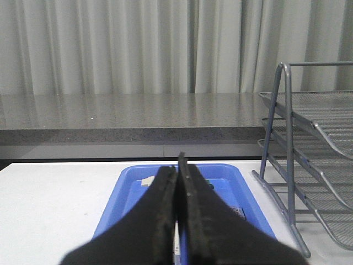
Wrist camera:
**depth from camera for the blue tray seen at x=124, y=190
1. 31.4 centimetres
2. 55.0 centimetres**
2.

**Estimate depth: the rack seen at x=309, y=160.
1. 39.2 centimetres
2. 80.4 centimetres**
1.

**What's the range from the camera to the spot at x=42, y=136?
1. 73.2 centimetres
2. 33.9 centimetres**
1.

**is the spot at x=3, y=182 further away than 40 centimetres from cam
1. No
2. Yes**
2.

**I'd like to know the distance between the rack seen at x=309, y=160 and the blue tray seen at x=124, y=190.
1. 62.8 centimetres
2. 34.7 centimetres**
2.

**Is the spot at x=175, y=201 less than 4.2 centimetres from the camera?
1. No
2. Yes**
1.

